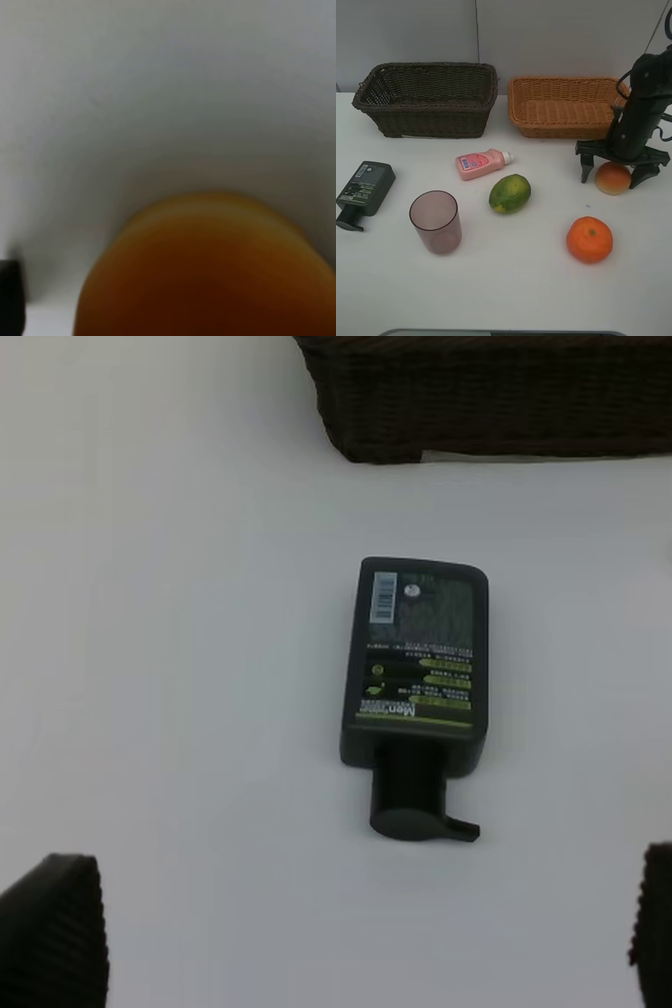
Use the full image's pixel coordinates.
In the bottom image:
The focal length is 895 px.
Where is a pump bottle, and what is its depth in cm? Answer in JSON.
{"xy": [416, 665], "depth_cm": 40.4}
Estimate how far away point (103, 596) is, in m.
0.46
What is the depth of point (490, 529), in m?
0.50
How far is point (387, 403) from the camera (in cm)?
47.7
